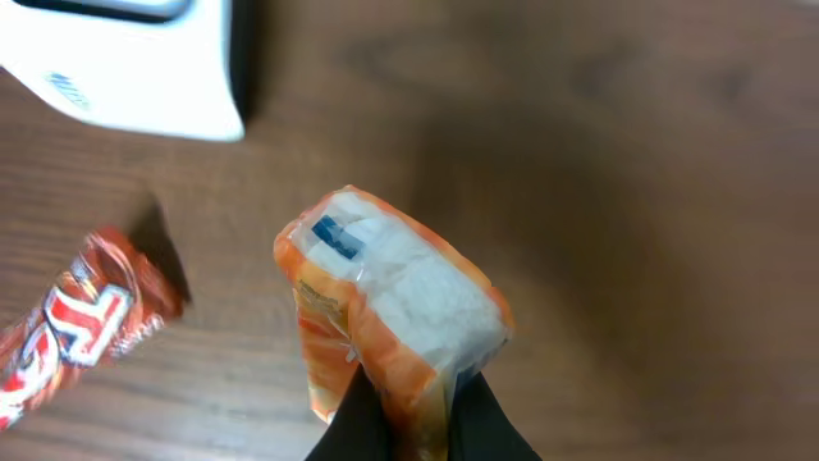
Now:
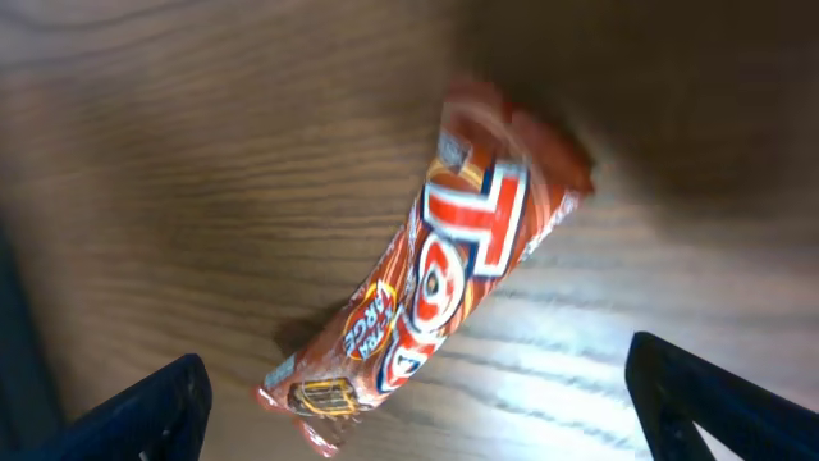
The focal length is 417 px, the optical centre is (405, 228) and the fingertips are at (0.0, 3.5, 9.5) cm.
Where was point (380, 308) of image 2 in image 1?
out of view
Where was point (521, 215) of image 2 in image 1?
[120, 323]
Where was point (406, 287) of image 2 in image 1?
[9, 362]
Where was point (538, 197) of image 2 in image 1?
[133, 314]
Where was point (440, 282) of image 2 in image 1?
[35, 361]
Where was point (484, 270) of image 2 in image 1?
[76, 357]
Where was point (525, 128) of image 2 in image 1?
[142, 269]
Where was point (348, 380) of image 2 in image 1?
out of view
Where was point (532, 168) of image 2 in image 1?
[138, 293]
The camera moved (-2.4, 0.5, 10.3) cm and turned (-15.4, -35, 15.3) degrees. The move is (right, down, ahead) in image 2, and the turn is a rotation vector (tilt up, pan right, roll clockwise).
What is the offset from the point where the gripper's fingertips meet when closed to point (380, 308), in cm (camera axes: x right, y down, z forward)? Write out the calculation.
In image 1: out of view, so can't triangulate
Depth ≈ 16.1 cm
Right of the camera = (x - centre x) · depth / focal length = (380 - 405) · 16.1 / 417 = -1.0 cm
Down from the camera = (y - centre y) · depth / focal length = (308 - 228) · 16.1 / 417 = 3.1 cm
From the fingertips = (right, down, depth) - fingertips = (-1.0, 3.1, 16.1) - (0.0, 3.5, 9.5) = (-1.0, -0.4, 6.6) cm
Would the fingertips close on that exact spot? no
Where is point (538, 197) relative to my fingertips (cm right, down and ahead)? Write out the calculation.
In image 1: (133, 314)
Lens distortion: small
Corrected for the turn = (133, 314) rotated by (15.4, 35, -15.3) degrees = (432, 220)
Disparity in x = 432 - 538 = -106 px
Pixels from centre = 432 - 405 = 27 px
Depth = (focal length · move right - pixels from centre · move ahead) / disparity = (417 · (-2.4) - 27 · 10.3) / (-106) = (-1000.8 - 278.1) / (-106) = -1278.9 / (-106) = 12.1 cm
Right of the camera = (x - centre x) · depth / focal length = (538 - 405) · 12.1 / 417 = 3.9 cm
Down from the camera = (y - centre y) · depth / focal length = (197 - 228) · 12.1 / 417 = -0.9 cm
From the fingertips = (right, down, depth) - fingertips = (3.9, -0.9, 12.1) - (0.0, 3.5, 9.5) = (3.9, -4.4, 2.6) cm
Would the fingertips close on that exact spot? no
